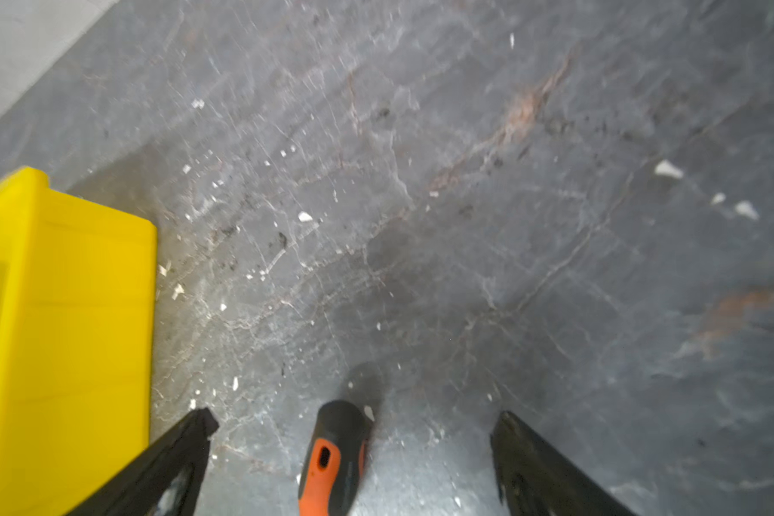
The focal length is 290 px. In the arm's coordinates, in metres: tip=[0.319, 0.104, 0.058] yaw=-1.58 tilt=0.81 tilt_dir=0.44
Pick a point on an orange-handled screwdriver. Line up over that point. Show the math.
Orange-handled screwdriver: pixel (333, 465)
Where the gripper would land: (394, 393)
Error right in the picture: about -0.018 m
Error up in the picture: about -0.021 m
Picture right, in the arm's axes = (cos(yaw), sin(yaw)) = (cos(-1.58), sin(-1.58)) = (-0.009, -1.000)
Picture up, in the arm's axes = (-sin(yaw), cos(yaw)) = (1.000, -0.009)
Move = error right * picture right + error up * picture up = -0.018 * (-0.009, -1.000) + (-0.021) * (1.000, -0.009) = (-0.021, 0.018) m
Goal = tip + move = (0.319, 0.104) + (-0.021, 0.018) = (0.298, 0.122) m
Distance to move = sqrt((-0.021)^2 + 0.018^2) = 0.028 m
Lined up already (within 0.02 m)? 0.028 >= 0.02, so no
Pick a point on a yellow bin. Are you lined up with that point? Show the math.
Yellow bin: pixel (55, 259)
Where the gripper would land: (394, 393)
Error right in the picture: about -0.173 m
Error up in the picture: about 0.064 m
Picture right, in the arm's axes = (cos(yaw), sin(yaw)) = (cos(-1.58), sin(-1.58)) = (-0.009, -1.000)
Picture up, in the arm's axes = (-sin(yaw), cos(yaw)) = (1.000, -0.009)
Move = error right * picture right + error up * picture up = -0.173 * (-0.009, -1.000) + 0.064 * (1.000, -0.009) = (0.066, 0.172) m
Goal = tip + move = (0.319, 0.104) + (0.066, 0.172) = (0.385, 0.276) m
Distance to move = sqrt(0.066^2 + 0.172^2) = 0.184 m
Lined up (within 0.02 m)? 0.184 >= 0.02, so no
